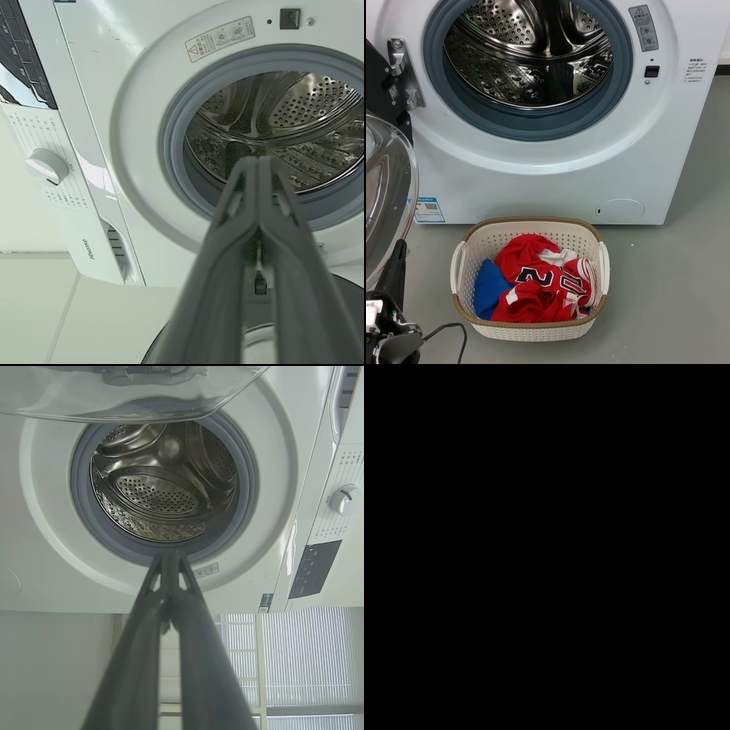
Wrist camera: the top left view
Is pixel (212, 170) less than 92 centimeters away from where the picture was taken? Reply YES or NO. -> YES
Pixel (246, 102) vs pixel (44, 60): how much deeper into the scene is the first in centimeters? -> around 42.4 centimeters
distance camera pixel (73, 296)
Give it in centimeters. -> around 167.7 centimeters
Need to know the nearer one: pixel (346, 202) or pixel (58, 41). -> pixel (58, 41)
Estimate depth: pixel (100, 63). Give it in centimeters. -> around 44.4 centimeters
Please compute the straight-line distance between pixel (100, 63) and pixel (73, 296). Give it in centimeters. -> around 140.3 centimeters
